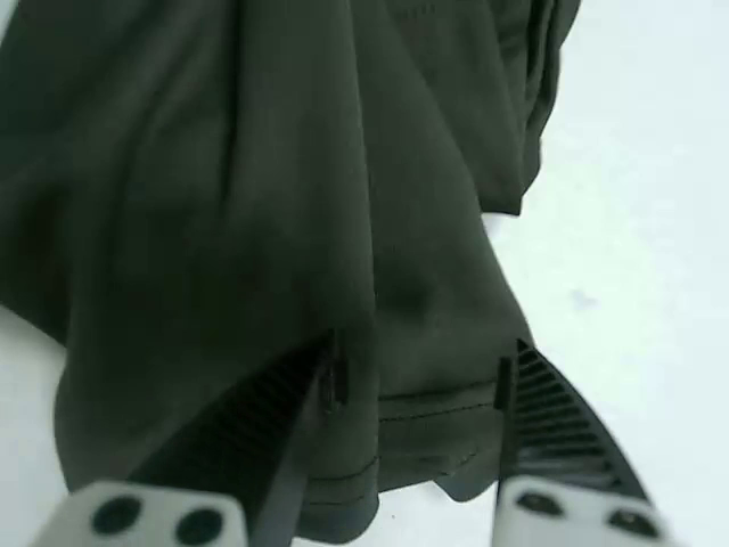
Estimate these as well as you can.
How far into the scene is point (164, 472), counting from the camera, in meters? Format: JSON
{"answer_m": 0.084}
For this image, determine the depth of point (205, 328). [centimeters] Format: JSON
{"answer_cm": 15.5}
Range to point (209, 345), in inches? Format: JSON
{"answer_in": 6.1}
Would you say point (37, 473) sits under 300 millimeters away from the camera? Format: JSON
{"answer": true}
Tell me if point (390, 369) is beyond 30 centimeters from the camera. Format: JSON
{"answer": false}
